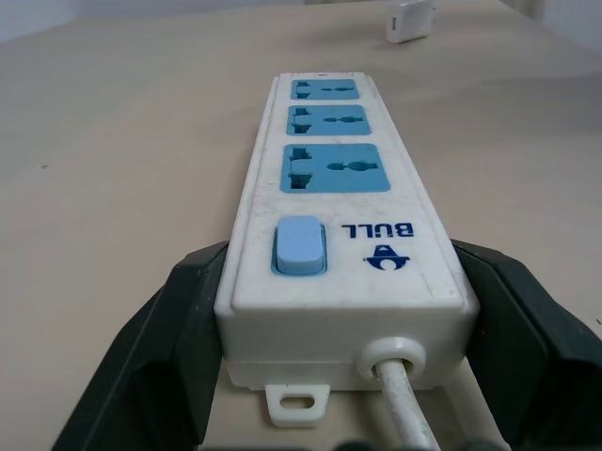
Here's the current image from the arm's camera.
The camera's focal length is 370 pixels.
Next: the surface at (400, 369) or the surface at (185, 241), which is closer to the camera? The surface at (400, 369).
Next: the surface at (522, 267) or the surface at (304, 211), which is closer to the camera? The surface at (522, 267).
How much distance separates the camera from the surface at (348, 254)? 8.8 centimetres.
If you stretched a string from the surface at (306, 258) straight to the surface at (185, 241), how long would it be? 8.4 centimetres.
